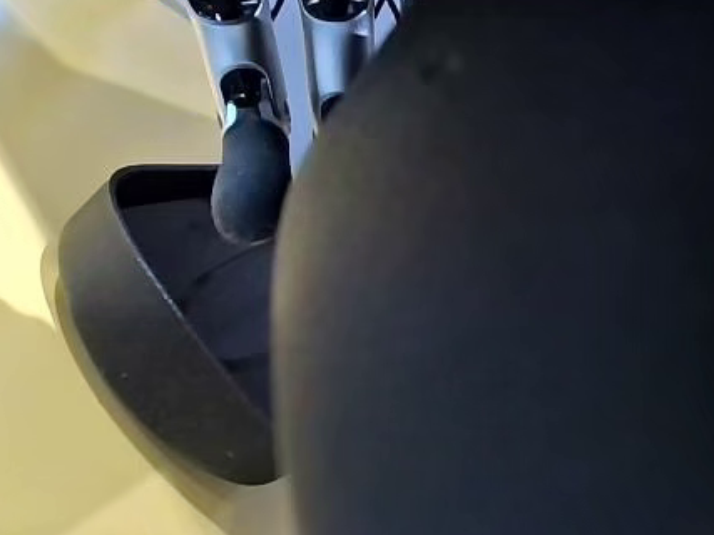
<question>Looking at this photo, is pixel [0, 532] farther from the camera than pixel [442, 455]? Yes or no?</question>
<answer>Yes.</answer>
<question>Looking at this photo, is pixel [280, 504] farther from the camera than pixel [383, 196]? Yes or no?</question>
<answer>Yes.</answer>
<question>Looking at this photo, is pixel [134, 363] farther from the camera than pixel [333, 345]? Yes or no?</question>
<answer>Yes.</answer>
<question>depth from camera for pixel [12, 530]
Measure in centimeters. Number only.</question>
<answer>14.2</answer>
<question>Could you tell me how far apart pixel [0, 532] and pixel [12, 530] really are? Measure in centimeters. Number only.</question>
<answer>0.3</answer>
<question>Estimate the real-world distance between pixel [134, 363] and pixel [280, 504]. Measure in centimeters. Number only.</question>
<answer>10.7</answer>
